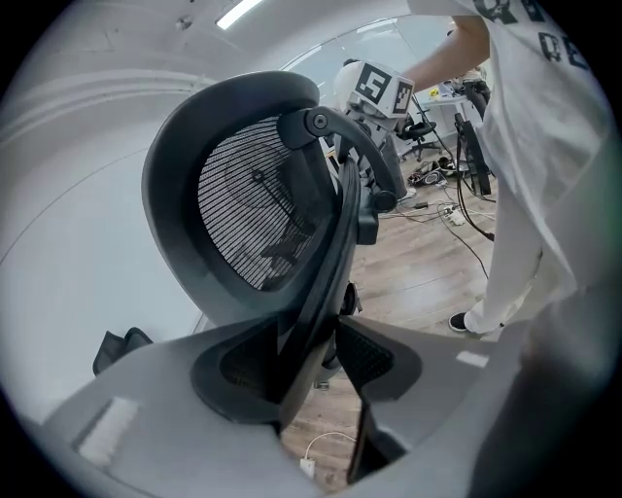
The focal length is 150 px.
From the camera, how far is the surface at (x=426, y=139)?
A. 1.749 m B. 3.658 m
A

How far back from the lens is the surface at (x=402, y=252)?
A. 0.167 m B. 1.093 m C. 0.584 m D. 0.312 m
B

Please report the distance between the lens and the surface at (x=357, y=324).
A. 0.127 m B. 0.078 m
B

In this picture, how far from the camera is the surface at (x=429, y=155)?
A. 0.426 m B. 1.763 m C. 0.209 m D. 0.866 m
B

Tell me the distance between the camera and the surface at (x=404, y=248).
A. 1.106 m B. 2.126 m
A

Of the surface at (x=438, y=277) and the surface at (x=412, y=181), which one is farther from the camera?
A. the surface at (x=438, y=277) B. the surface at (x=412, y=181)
B

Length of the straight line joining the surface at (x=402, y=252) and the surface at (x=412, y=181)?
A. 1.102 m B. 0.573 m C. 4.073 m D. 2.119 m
A

